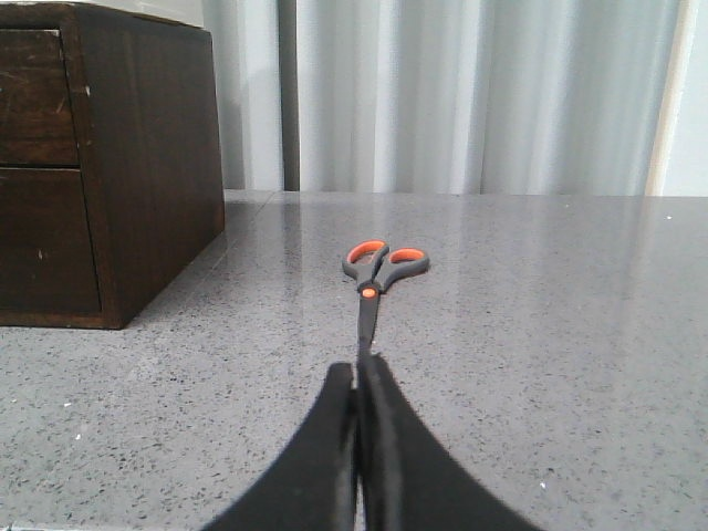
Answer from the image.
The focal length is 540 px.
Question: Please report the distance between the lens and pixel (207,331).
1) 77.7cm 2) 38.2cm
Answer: 2

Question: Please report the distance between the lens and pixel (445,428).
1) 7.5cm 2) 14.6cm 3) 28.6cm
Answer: 3

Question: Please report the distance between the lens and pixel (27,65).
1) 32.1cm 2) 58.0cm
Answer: 1

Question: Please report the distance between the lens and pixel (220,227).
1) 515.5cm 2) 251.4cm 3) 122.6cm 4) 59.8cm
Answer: 4

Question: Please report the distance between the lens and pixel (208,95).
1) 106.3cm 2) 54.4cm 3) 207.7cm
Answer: 2

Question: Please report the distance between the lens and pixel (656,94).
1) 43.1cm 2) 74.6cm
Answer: 2

